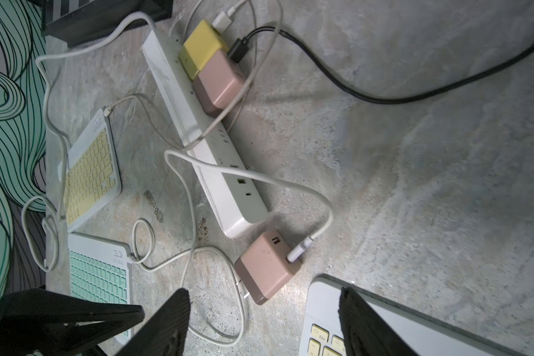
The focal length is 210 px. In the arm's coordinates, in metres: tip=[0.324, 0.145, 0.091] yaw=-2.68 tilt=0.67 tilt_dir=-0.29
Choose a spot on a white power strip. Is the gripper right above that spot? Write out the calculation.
White power strip: pixel (219, 192)
Going straight down, the gripper lands at: (315, 244)
Error right in the picture ≈ -0.069 m
Error up in the picture ≈ 0.040 m
Picture right, in the arm's axes = (cos(yaw), sin(yaw)) = (cos(-2.68), sin(-2.68)) = (-0.895, -0.445)
Picture up, in the arm's axes = (-sin(yaw), cos(yaw)) = (0.445, -0.895)
Move = error right · picture right + error up · picture up = -0.069 · (-0.895, -0.445) + 0.040 · (0.445, -0.895) = (0.080, -0.005) m
Target = tip + move = (0.324, 0.145) + (0.080, -0.005) = (0.404, 0.140) m
Distance to move = √(0.080² + (-0.005)²) = 0.080 m
Lined up (within 0.02 m)? 0.080 ≥ 0.02, so no
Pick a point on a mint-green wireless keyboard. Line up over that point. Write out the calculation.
Mint-green wireless keyboard: pixel (98, 276)
Going straight down, the gripper lands at: (315, 244)
Error right in the picture ≈ -0.402 m
Error up in the picture ≈ -0.125 m
Picture right, in the arm's axes = (cos(yaw), sin(yaw)) = (cos(-2.68), sin(-2.68)) = (-0.895, -0.445)
Picture up, in the arm's axes = (-sin(yaw), cos(yaw)) = (0.445, -0.895)
Move = error right · picture right + error up · picture up = -0.402 · (-0.895, -0.445) + (-0.125) · (0.445, -0.895) = (0.304, 0.291) m
Target = tip + move = (0.324, 0.145) + (0.304, 0.291) = (0.628, 0.436) m
Distance to move = √(0.304² + 0.291²) = 0.421 m
Already lined up (within 0.02 m)? 0.421 ≥ 0.02, so no
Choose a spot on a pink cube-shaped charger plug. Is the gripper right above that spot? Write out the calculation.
Pink cube-shaped charger plug: pixel (265, 267)
Going straight down, the gripper lands at: (315, 244)
Error right in the picture ≈ -0.034 m
Error up in the picture ≈ -0.018 m
Picture right, in the arm's axes = (cos(yaw), sin(yaw)) = (cos(-2.68), sin(-2.68)) = (-0.895, -0.445)
Picture up, in the arm's axes = (-sin(yaw), cos(yaw)) = (0.445, -0.895)
Move = error right · picture right + error up · picture up = -0.034 · (-0.895, -0.445) + (-0.018) · (0.445, -0.895) = (0.022, 0.031) m
Target = tip + move = (0.324, 0.145) + (0.022, 0.031) = (0.346, 0.176) m
Distance to move = √(0.022² + 0.031²) = 0.038 m
Lined up (within 0.02 m)? 0.038 ≥ 0.02, so no
